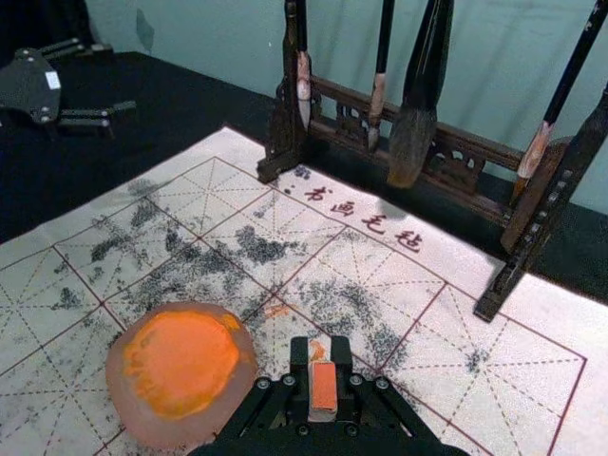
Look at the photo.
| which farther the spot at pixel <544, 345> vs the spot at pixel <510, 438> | spot at pixel <544, 345> |
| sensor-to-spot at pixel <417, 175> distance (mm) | 290 |
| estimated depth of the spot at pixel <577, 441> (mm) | 215 |
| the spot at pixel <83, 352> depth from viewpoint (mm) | 272 |
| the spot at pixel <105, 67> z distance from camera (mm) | 681 |
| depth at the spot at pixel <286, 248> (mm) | 337 |
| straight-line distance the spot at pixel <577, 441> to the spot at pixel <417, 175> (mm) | 194 |
